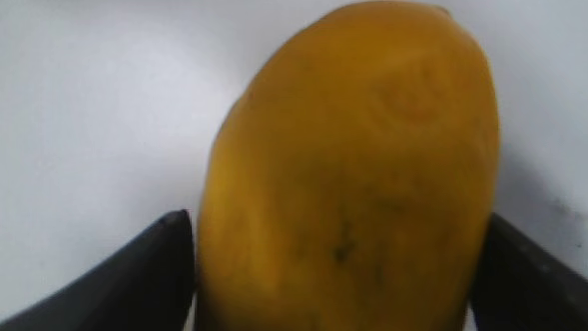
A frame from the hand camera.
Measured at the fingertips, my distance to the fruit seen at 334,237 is 1.6 in.
